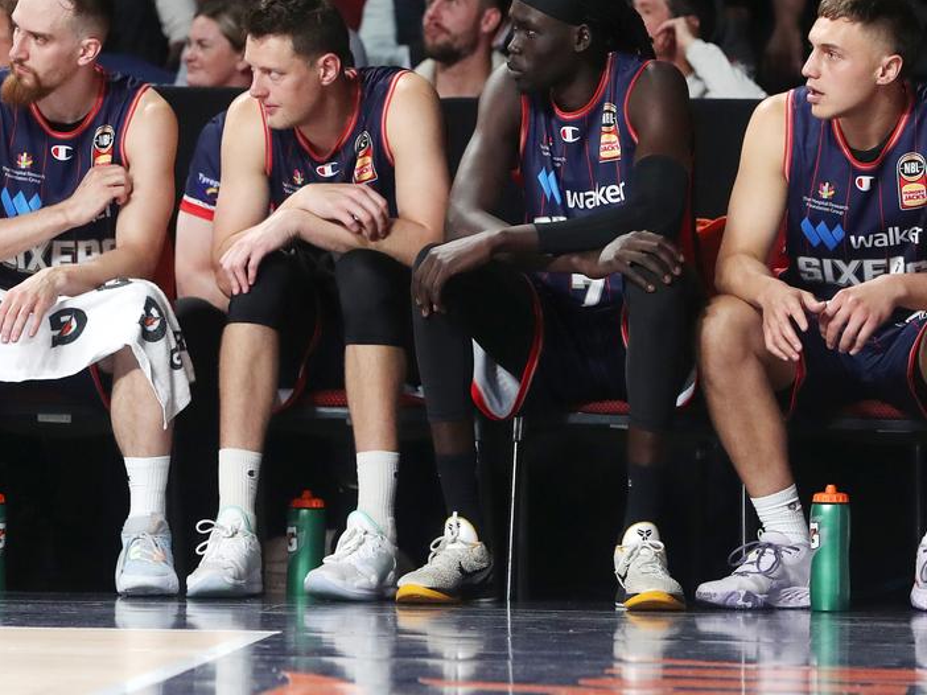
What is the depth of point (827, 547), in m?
10.734
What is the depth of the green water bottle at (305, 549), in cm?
1182.0
